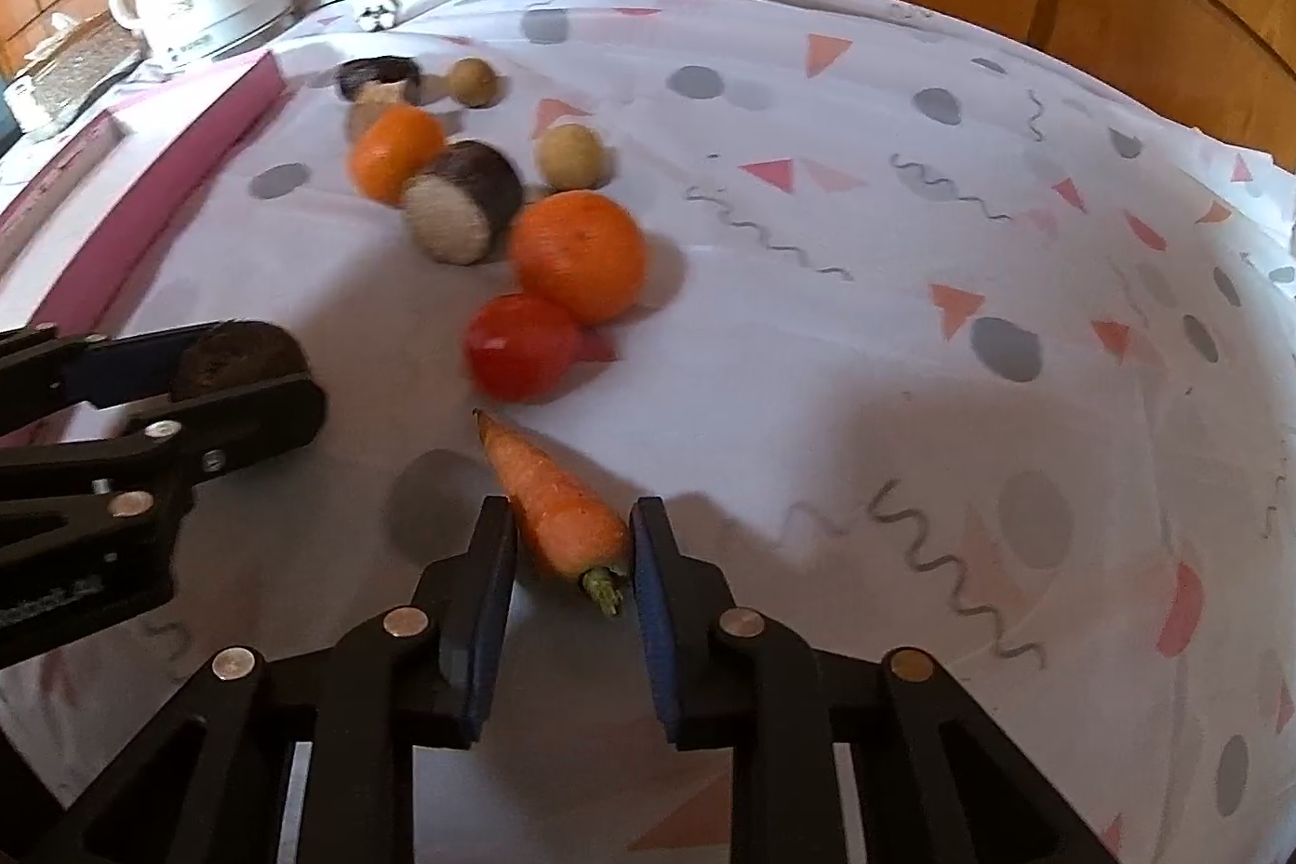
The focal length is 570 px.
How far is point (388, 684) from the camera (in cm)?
6.4
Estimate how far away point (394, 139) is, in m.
0.193
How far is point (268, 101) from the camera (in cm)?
29.1
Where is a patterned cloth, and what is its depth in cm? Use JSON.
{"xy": [968, 363], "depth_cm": 15.2}
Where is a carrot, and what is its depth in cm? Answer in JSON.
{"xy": [570, 526], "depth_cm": 10.7}
